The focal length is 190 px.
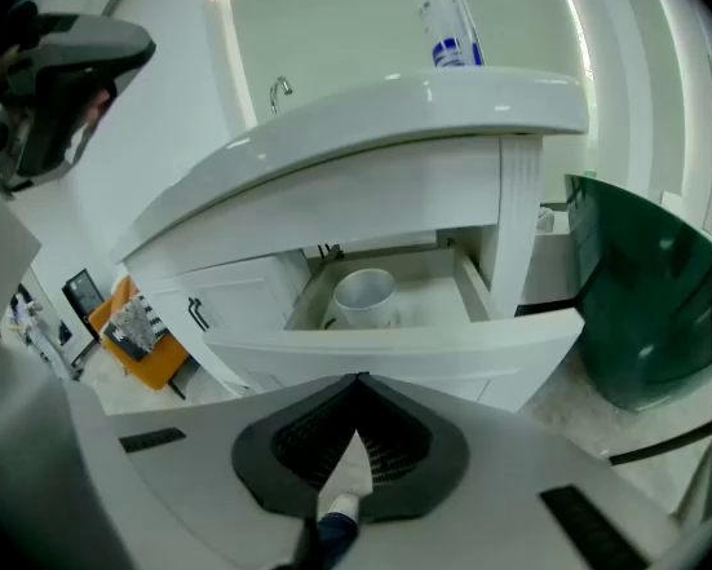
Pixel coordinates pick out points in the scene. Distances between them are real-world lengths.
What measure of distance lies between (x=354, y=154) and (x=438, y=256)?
0.229 m

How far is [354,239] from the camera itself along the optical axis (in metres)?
0.234

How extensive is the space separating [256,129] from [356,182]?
0.114m

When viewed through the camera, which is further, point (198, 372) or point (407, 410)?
point (198, 372)

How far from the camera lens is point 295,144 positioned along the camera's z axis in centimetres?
14.5

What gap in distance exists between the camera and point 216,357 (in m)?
0.560

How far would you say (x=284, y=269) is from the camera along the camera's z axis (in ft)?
0.963

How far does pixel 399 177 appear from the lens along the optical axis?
0.178 m

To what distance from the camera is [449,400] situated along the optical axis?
7.3 centimetres

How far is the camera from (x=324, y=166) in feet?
0.598

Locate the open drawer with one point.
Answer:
[514, 330]

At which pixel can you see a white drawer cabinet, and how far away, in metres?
(257, 290), 0.320 metres

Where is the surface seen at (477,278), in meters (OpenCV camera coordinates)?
(0.171, -0.008, 0.243)

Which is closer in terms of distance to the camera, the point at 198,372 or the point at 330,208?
the point at 330,208

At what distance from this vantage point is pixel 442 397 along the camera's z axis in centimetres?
7.6

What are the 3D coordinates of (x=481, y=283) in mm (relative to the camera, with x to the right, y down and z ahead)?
(171, -1, 233)

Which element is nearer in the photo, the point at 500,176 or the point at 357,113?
the point at 357,113

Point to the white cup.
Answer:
[363, 296]

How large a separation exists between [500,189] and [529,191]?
35mm

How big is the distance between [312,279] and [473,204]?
27.2 cm
